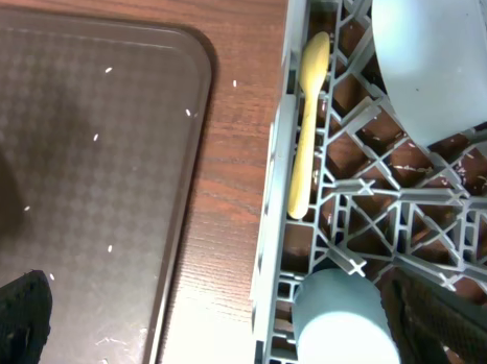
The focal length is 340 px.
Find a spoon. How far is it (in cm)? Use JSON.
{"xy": [317, 49], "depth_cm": 28.0}
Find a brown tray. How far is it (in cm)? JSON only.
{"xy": [64, 136], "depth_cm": 35.1}
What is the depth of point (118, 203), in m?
0.336
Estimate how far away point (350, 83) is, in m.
0.305
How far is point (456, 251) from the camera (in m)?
0.271
